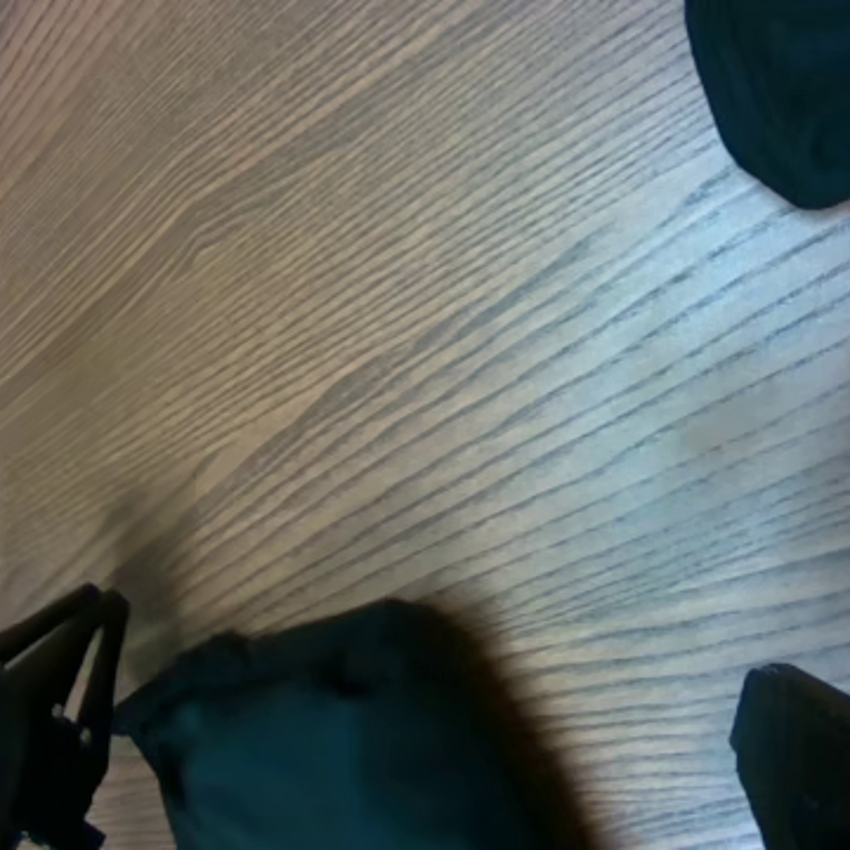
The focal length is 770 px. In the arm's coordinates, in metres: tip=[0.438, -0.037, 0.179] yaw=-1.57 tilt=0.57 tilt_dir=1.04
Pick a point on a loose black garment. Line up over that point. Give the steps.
Loose black garment: pixel (317, 733)
Where the gripper would land: (650, 452)
Gap right in the image ≈ -0.107 m
Gap up in the image ≈ -0.112 m
Image right, in the arm's axes = (cos(yaw), sin(yaw)) = (cos(-1.57), sin(-1.57)) = (0.001, -1.000)
Image up, in the arm's axes = (-sin(yaw), cos(yaw)) = (1.000, 0.001)
Move = gap right × image right + gap up × image up = -0.107 × (0.001, -1.000) + (-0.112) × (1.000, 0.001) = (-0.112, 0.107) m
New position = tip + move = (0.438, -0.037) + (-0.112, 0.107) = (0.326, 0.070) m
Length of the move = √((-0.112)² + 0.107²) = 0.155 m
Lined up before the move (within 0.02 m)? 0.155 ≥ 0.02, so no
